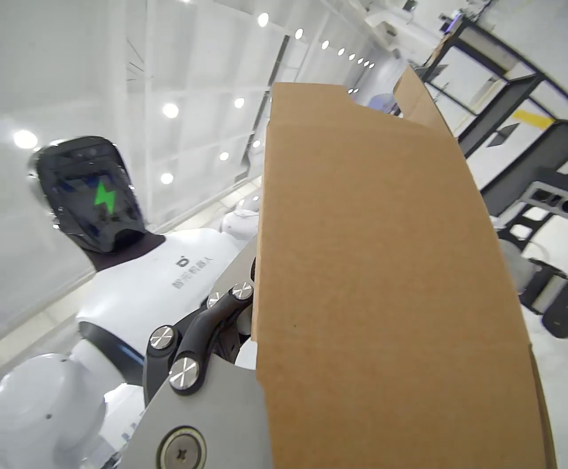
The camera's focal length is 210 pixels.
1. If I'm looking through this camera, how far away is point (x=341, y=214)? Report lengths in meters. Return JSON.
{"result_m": 0.072}
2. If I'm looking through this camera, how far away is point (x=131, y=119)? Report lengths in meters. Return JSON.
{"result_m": 3.235}
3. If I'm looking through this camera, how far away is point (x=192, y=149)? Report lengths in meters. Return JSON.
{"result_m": 4.326}
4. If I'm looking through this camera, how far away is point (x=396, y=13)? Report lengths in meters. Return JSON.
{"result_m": 3.896}
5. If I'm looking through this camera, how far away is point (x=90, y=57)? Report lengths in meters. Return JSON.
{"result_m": 2.462}
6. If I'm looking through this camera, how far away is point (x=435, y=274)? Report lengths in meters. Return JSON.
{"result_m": 0.062}
